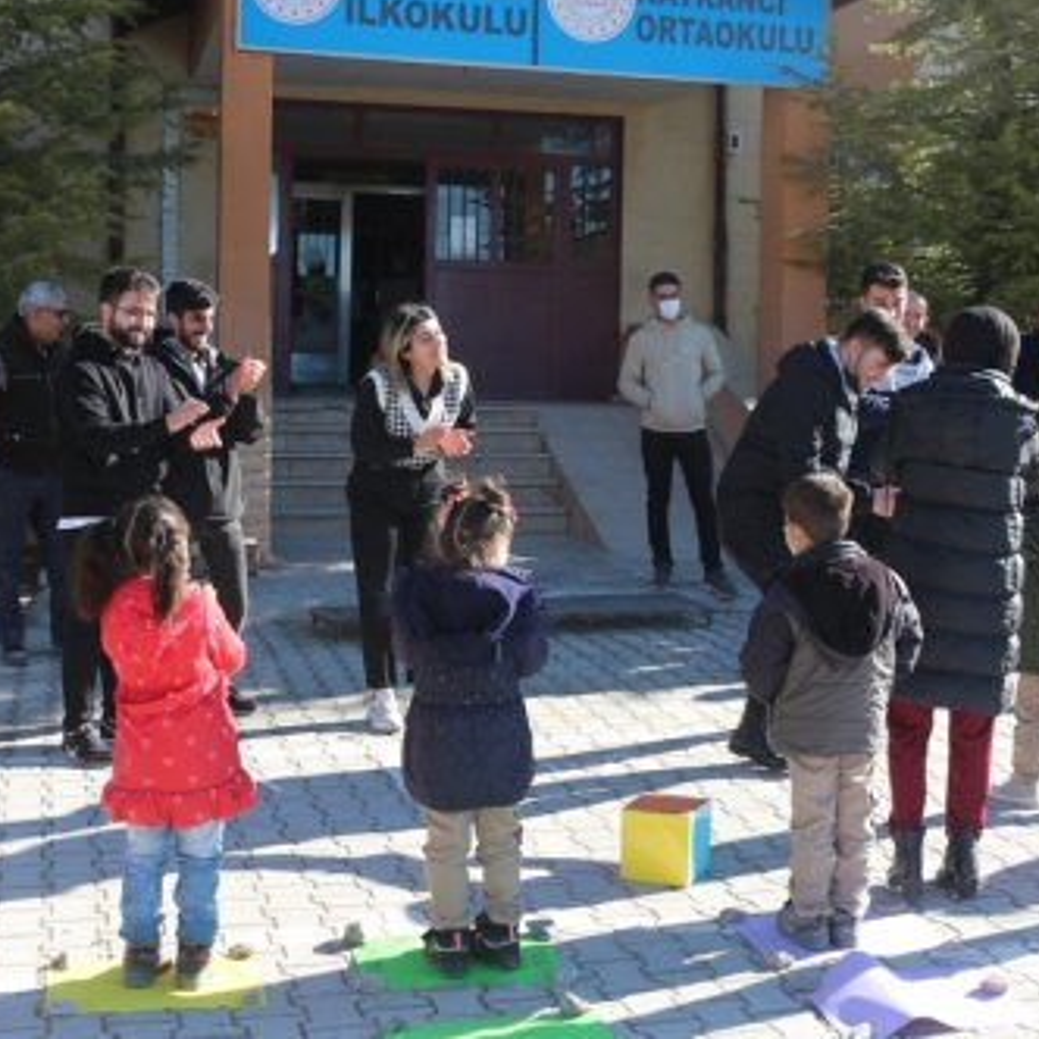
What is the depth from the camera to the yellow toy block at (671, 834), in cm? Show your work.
Edges: (665, 792), (665, 888)
Actual size parallel to the image plane ≈ 29.1 cm
Size in the image = 888 − 792 = 96 px
Focal length ≈ 1750 px
Depth = focal length × actual size / size in the image = 1750 × 29.1 / 96 = 530.5 cm
